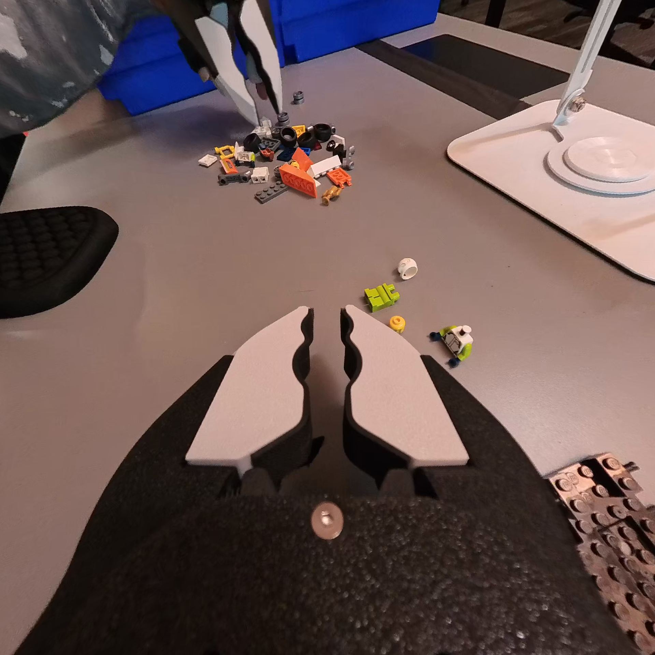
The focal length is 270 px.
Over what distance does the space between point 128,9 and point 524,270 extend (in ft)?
1.50

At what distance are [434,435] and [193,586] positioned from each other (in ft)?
0.18

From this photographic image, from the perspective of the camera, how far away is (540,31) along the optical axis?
7.360 ft

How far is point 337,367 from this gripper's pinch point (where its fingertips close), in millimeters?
45

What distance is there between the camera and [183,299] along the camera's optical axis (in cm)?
22.0

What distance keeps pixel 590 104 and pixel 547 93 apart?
0.05m

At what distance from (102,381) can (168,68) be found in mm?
481

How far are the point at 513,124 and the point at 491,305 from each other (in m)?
0.24

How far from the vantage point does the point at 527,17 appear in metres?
2.44

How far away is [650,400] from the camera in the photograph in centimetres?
14.3

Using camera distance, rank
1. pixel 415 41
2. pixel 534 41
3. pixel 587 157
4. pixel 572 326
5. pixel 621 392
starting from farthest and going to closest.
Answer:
pixel 415 41, pixel 534 41, pixel 587 157, pixel 572 326, pixel 621 392

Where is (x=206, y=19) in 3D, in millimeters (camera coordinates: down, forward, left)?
(-295, 263, 116)

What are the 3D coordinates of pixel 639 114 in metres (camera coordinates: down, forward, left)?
(-0.213, 0.274, -0.311)

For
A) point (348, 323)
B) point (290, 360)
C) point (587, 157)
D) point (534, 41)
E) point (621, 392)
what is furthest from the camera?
point (534, 41)

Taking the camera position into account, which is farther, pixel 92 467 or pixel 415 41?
pixel 415 41

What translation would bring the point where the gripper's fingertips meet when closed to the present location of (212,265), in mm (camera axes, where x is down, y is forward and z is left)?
(-45, 91, 99)

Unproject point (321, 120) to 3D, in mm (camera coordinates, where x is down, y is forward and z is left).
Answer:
(-264, 351, 8)

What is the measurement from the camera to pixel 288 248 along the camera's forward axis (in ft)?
0.77

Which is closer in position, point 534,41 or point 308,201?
point 308,201

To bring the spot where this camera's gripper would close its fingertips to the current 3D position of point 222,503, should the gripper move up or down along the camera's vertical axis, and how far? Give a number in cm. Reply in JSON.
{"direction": "down", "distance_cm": 4.2}

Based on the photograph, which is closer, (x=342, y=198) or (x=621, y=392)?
(x=621, y=392)

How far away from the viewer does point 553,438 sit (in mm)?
139

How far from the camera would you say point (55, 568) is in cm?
13.5

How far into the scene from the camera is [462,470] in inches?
2.42

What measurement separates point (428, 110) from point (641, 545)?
414 millimetres

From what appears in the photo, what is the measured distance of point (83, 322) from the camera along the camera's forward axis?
219 millimetres

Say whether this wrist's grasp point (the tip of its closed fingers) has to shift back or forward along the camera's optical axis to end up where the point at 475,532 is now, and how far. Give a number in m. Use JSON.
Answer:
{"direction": "back", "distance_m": 0.096}
